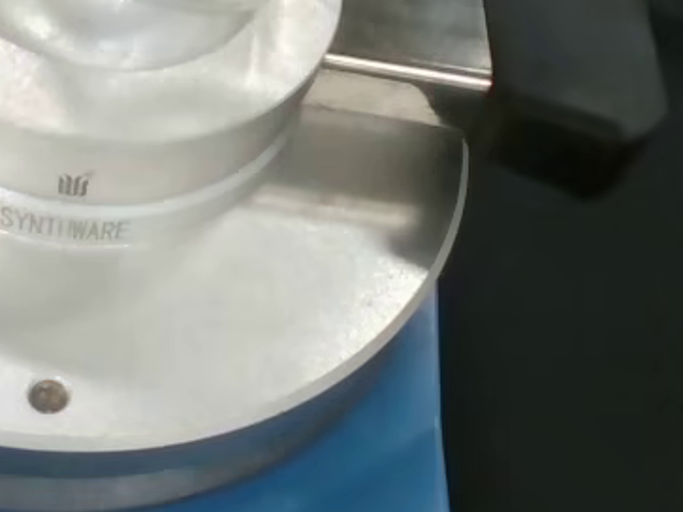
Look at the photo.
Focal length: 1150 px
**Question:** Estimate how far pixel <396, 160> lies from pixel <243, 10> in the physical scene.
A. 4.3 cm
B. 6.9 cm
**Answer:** A

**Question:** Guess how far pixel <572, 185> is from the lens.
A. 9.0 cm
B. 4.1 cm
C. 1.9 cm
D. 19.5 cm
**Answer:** D

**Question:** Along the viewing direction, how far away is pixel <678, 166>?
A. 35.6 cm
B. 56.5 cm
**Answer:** A

